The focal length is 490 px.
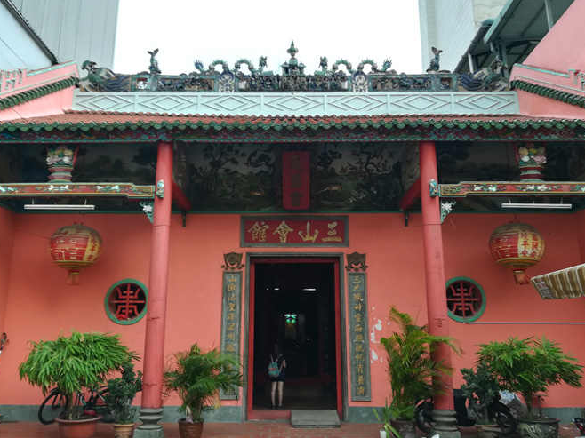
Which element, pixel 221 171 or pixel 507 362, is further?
pixel 221 171

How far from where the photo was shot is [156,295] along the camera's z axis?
690 centimetres

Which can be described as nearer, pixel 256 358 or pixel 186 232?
pixel 186 232

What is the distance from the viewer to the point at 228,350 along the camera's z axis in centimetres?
852

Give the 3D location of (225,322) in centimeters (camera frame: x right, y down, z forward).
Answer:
(-119, 184, 865)

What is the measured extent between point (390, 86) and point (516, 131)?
11.7 ft

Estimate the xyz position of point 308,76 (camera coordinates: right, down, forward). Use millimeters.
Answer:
(330, -3034, 10365)

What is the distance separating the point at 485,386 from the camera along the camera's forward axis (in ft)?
22.1

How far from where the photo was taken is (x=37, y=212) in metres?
9.04

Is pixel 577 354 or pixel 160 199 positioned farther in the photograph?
pixel 577 354

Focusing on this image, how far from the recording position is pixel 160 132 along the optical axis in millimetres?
7290

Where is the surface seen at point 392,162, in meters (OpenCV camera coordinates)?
(1.87, -1.07, 9.13)

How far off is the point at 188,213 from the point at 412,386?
4971 millimetres

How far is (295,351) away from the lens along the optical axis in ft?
49.2

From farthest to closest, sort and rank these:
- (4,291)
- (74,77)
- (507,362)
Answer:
(74,77)
(4,291)
(507,362)

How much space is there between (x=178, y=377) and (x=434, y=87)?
7.63 metres

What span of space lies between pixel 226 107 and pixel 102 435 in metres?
6.36

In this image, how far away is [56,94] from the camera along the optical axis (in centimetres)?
954

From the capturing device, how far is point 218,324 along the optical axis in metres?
8.66

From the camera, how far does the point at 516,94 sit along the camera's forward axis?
10278 mm

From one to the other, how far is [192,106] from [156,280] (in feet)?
14.7

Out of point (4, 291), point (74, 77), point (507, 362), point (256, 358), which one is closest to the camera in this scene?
point (507, 362)

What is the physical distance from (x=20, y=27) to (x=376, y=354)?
10221 mm
